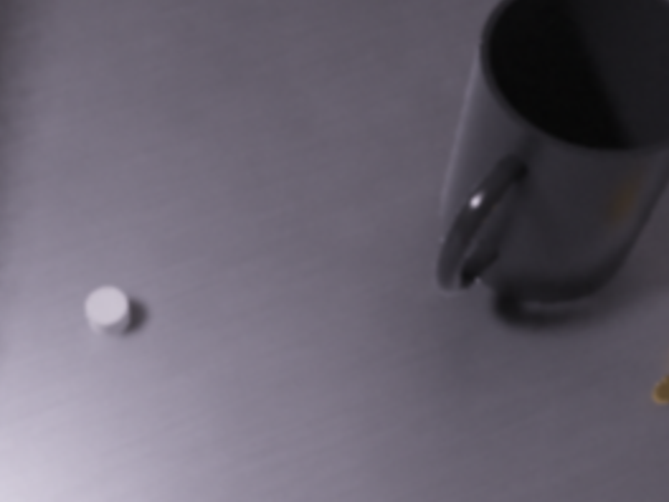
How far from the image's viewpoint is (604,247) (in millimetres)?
440

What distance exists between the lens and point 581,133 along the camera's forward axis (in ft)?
1.64

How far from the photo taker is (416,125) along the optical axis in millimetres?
516

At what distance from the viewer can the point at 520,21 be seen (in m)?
0.43

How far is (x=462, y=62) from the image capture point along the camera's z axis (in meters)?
0.54

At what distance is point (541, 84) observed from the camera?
1.565ft

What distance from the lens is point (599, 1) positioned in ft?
1.42

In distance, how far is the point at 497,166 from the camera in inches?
15.66

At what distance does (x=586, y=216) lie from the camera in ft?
1.37
